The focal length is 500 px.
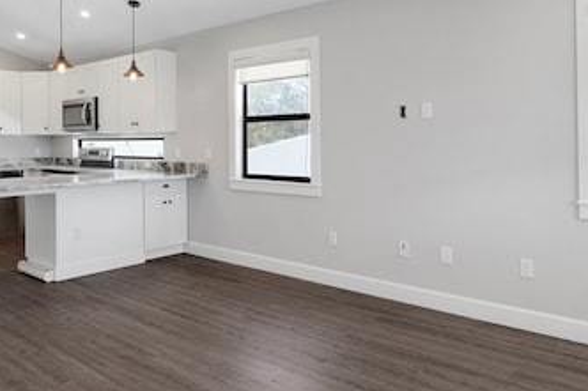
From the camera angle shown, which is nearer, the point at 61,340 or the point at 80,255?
the point at 61,340

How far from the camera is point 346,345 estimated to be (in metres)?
3.53

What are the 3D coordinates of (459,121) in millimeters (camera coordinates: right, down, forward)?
(1197, -584, 4057)

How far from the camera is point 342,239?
4749 mm

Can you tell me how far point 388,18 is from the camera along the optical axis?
14.1ft

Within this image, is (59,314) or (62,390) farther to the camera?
(59,314)

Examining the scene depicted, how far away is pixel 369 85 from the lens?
4.46 meters

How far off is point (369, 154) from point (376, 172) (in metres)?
0.16

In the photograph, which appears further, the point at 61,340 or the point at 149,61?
the point at 149,61

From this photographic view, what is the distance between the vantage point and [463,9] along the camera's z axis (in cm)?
395

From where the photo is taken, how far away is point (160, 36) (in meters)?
5.75

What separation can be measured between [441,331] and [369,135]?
63.5 inches

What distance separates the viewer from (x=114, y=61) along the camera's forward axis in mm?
5869

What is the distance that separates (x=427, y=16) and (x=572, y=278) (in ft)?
6.86

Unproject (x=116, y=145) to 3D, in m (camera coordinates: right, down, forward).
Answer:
(-2.53, -0.70, 6.76)

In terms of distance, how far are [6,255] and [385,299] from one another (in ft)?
13.7

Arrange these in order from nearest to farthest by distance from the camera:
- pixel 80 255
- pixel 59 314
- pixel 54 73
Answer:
pixel 59 314
pixel 80 255
pixel 54 73

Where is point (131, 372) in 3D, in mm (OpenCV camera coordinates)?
(-957, 1023, 2934)

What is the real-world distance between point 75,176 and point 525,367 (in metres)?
4.24

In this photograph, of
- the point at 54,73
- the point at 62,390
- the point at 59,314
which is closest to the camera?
the point at 62,390

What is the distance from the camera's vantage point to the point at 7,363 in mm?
2907

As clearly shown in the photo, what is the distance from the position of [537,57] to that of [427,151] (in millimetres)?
980

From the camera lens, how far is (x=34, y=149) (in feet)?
24.4
